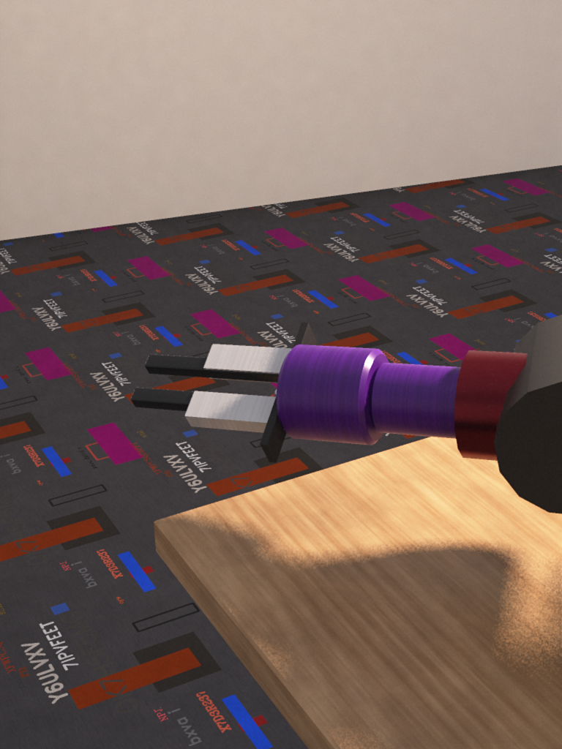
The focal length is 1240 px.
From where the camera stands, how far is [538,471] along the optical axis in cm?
76.7

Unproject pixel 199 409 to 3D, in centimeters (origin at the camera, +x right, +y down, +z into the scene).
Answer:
(-5.8, 2.5, 88.2)

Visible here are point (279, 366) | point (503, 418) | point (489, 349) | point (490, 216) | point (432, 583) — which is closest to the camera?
point (503, 418)

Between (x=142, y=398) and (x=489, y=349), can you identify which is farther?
(x=489, y=349)

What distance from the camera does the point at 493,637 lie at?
0.776 meters

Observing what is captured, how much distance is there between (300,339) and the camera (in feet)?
2.912

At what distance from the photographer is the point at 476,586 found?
823 millimetres

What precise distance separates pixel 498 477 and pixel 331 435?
167 millimetres

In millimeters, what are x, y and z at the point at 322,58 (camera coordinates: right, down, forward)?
(114, -871, 3423)

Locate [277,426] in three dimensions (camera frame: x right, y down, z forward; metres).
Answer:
(-0.002, 0.035, 0.854)

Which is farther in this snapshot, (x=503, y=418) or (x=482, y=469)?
(x=482, y=469)

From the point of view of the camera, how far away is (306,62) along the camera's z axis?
11.201 ft

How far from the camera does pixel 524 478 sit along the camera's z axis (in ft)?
2.532

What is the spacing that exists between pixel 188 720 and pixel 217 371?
3.011 feet

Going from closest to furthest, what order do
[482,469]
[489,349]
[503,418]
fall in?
[503,418]
[482,469]
[489,349]

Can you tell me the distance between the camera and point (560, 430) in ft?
2.463

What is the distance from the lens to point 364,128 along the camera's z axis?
3552 millimetres

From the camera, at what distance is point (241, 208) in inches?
139.11

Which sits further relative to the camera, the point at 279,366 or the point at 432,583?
the point at 279,366

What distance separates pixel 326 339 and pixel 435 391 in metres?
1.938

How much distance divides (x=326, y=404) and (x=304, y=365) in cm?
3.2

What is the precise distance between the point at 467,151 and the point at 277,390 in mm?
2971

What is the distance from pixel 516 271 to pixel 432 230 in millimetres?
352
